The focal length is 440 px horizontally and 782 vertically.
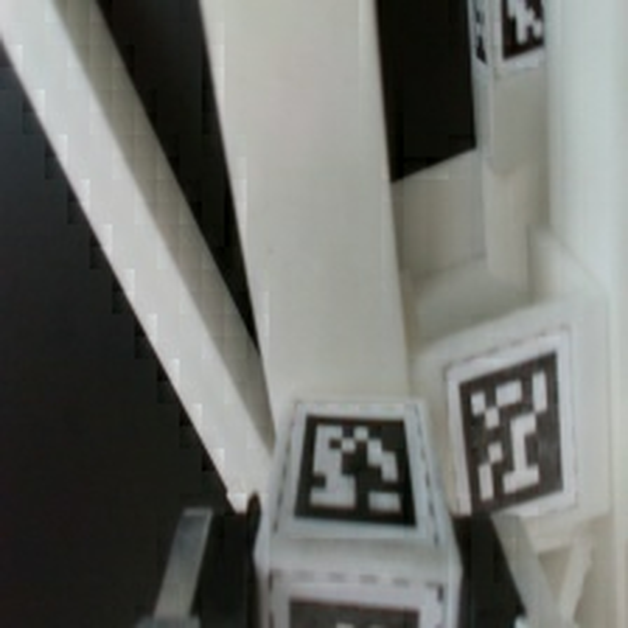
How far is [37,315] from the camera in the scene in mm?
204

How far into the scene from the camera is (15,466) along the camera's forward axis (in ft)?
0.722

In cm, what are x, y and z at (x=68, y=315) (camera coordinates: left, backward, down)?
(11.4, -20.4, 0.2)

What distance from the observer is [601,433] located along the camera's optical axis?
9.5 cm

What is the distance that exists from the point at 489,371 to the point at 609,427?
1.05 inches

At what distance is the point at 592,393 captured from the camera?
0.093 meters

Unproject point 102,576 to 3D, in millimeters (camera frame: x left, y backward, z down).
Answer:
(112, -230, 78)

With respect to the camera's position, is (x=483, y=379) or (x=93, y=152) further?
(x=93, y=152)

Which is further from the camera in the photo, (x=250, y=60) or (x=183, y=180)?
(x=183, y=180)

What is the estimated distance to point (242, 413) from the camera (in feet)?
0.595

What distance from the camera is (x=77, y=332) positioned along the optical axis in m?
0.205

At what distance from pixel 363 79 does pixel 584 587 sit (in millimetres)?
88

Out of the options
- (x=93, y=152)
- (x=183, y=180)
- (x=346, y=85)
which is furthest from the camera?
(x=183, y=180)

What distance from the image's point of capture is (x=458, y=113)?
178 millimetres

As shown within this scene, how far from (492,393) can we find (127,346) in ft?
0.541

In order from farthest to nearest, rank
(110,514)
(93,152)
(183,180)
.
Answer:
1. (110,514)
2. (183,180)
3. (93,152)

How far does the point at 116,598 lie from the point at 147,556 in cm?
2.4

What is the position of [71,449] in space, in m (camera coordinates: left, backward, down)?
(0.121, -0.217, 0.039)

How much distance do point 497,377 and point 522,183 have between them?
80mm

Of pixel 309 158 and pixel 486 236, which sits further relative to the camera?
pixel 486 236

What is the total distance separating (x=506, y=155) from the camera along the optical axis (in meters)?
0.157

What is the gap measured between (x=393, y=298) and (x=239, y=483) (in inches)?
4.56

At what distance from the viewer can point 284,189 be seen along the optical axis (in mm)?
88
